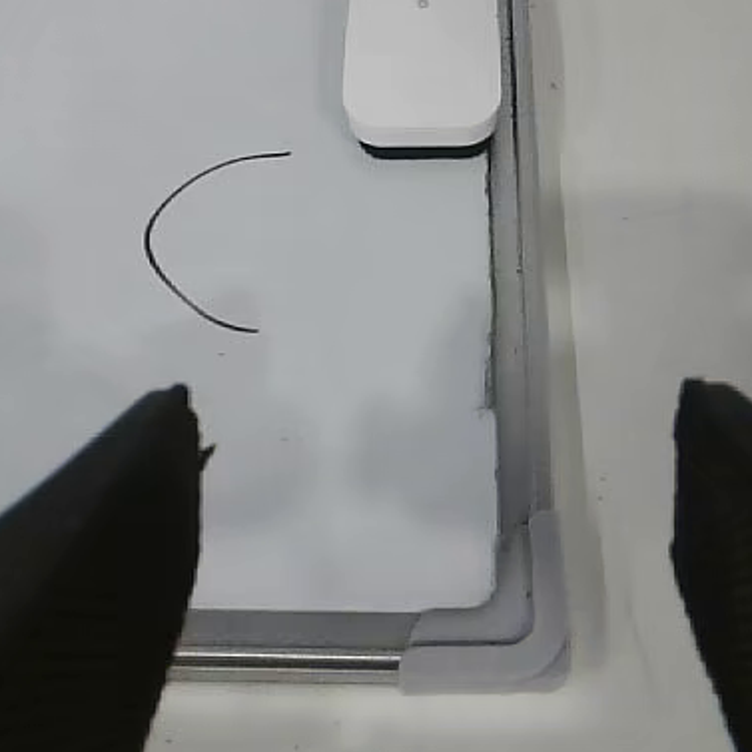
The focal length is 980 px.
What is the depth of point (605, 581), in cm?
29.8
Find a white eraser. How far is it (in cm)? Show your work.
Pixel: (421, 42)
Opposite edges: (345, 34), (497, 29)
Apparent size = √((497 − 345)² + (34 − 29)²) = 152 px
Actual size ≈ 5.9 cm
Depth = focal length × actual size ÷ apparent size = 980 × 5.9 ÷ 152 = 38.0 cm
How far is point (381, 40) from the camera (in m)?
0.380
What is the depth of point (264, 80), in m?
0.407
